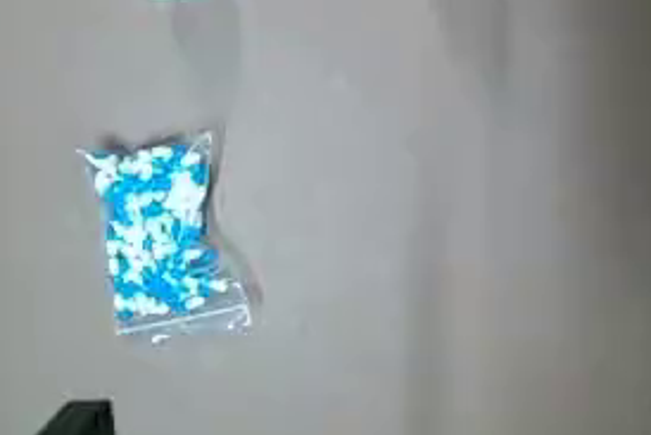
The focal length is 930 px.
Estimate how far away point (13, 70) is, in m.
0.615
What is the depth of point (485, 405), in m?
0.644
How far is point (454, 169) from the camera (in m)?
0.617
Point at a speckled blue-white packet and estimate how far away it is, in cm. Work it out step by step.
Location: (177, 286)
Endpoints: (148, 146), (186, 333)
Size in pixels = sqrt((186 - 148)^2 + (333 - 146)^2) = 191 px
Actual size ≈ 13.4 cm
Distance = focal length * actual size / size in pixels = 930 * 13.4 / 191 = 65.2 cm
